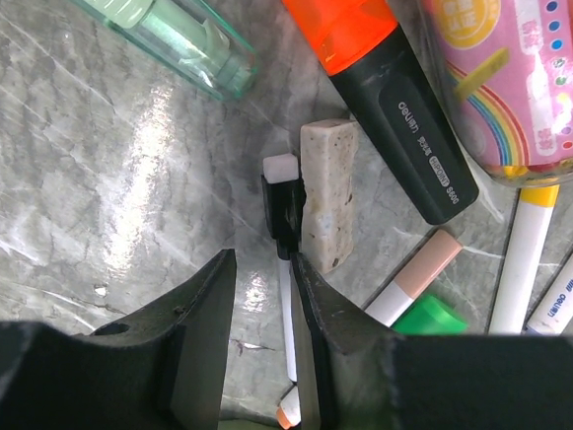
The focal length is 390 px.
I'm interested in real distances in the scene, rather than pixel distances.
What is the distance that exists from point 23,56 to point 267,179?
0.294ft

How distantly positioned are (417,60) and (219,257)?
0.324 feet

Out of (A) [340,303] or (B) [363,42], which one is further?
(B) [363,42]

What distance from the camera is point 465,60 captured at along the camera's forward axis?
0.361 ft

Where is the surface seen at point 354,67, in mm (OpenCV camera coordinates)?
(21, -46, 121)

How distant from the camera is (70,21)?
12.0 centimetres

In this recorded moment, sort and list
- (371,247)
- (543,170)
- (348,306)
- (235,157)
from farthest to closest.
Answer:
(371,247) → (235,157) → (543,170) → (348,306)

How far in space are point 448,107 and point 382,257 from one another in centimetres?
6.8

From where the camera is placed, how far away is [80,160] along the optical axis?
13.8cm

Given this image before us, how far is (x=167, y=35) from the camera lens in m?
0.11

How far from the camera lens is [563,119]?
106 millimetres

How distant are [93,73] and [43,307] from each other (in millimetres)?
100

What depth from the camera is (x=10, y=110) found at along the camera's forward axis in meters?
0.13

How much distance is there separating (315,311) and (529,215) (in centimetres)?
12.1

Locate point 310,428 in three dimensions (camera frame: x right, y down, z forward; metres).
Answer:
(0.004, 0.040, 0.072)

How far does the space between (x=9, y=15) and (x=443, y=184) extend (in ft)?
0.51

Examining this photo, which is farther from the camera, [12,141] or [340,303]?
[12,141]

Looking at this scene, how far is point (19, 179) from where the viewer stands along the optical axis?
0.452ft

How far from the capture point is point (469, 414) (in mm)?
30

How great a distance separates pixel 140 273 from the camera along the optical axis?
0.520ft

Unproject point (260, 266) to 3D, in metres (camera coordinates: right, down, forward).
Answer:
(-0.011, 0.022, 0.164)

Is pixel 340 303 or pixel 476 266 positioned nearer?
pixel 340 303

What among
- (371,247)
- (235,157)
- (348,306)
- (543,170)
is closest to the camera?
(348,306)
